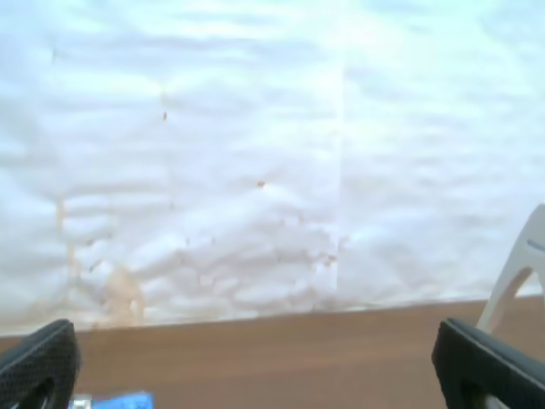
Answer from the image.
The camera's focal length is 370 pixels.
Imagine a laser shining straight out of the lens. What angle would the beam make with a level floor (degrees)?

15

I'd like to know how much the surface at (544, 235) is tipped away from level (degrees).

88

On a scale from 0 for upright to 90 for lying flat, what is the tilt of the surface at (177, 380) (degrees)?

90

